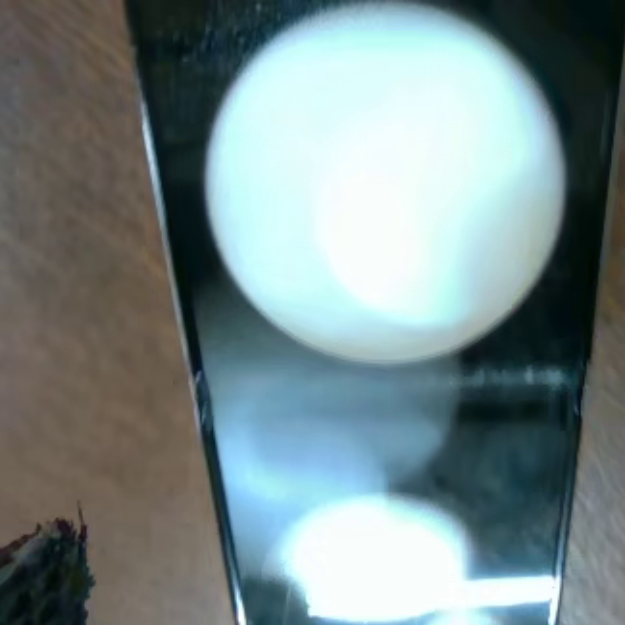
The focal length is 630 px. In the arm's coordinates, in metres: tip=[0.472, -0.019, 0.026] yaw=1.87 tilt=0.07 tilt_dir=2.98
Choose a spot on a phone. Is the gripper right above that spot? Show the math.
Phone: pixel (379, 387)
Going straight down, the gripper lands at: (381, 465)
Gap right in the image ≈ -0.001 m
Gap up in the image ≈ 0.017 m
Image right, in the arm's axes = (cos(yaw), sin(yaw)) = (cos(1.87), sin(1.87)) = (-0.295, 0.956)
Image up, in the arm's axes = (-sin(yaw), cos(yaw)) = (-0.956, -0.295)
Move = gap right * image right + gap up * image up = -0.001 * (-0.295, 0.956) + 0.017 * (-0.956, -0.295) = (-0.016, -0.006) m
New position = tip + move = (0.472, -0.019) + (-0.016, -0.006) = (0.456, -0.025) m
Length of the move = sqrt((-0.016)^2 + (-0.006)^2) = 0.017 m
Lined up (within 0.02 m)? 0.017 < 0.02, so yes
